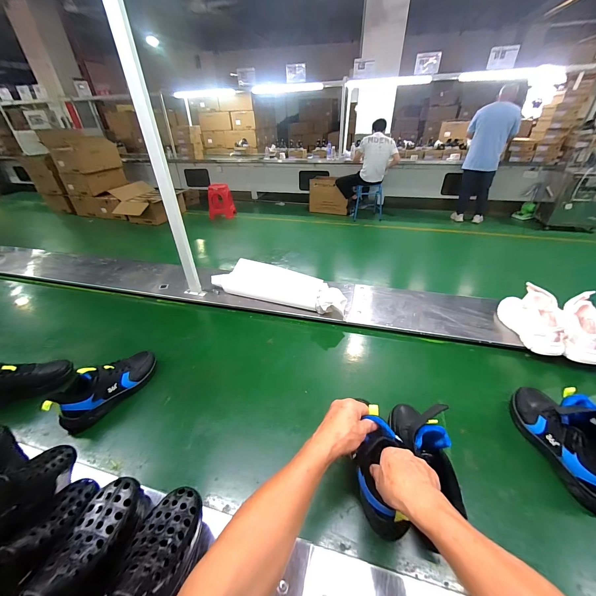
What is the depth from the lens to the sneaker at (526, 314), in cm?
78.0
